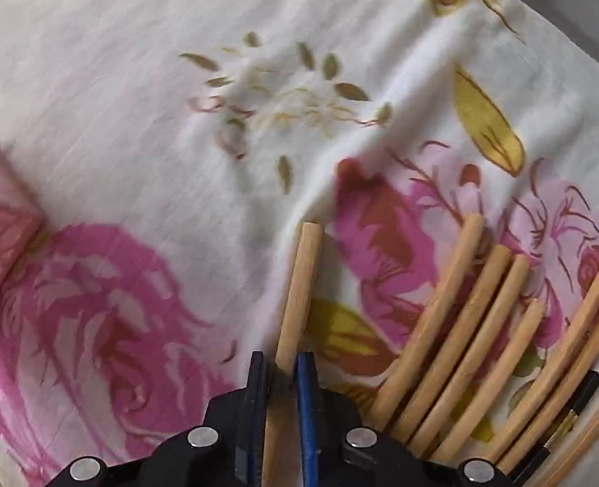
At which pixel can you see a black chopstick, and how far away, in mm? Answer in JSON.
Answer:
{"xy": [567, 417], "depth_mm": 90}

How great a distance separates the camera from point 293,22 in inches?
4.03

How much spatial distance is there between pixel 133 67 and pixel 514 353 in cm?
14.2

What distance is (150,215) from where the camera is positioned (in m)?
0.095

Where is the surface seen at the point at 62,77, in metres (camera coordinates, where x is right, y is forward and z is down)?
(-0.079, 0.102, -0.058)

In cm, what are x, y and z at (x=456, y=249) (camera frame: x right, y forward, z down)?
(4.2, 9.6, 0.1)

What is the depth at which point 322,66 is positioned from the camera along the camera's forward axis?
101 mm

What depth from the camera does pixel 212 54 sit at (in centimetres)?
10.2

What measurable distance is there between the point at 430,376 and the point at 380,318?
21mm

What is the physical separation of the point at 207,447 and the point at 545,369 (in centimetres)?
9.6

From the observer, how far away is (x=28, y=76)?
102 mm

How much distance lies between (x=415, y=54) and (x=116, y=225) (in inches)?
3.99

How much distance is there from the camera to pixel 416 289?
9.6 cm

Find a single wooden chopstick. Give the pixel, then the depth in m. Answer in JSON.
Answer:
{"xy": [300, 289], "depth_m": 0.093}

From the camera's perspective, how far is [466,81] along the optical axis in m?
0.102

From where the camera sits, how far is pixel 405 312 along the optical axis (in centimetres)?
9.5
